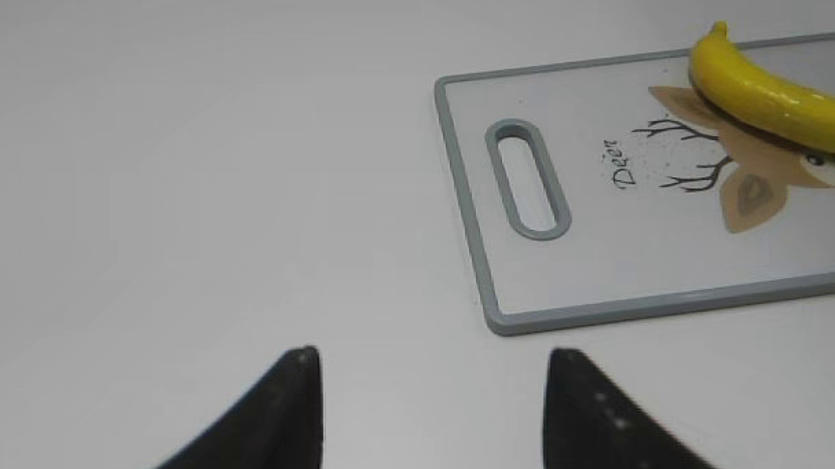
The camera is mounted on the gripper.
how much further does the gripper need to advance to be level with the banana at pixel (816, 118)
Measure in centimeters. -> 32.5 cm.
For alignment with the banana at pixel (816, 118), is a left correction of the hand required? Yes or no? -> No
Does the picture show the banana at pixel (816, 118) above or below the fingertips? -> Above.
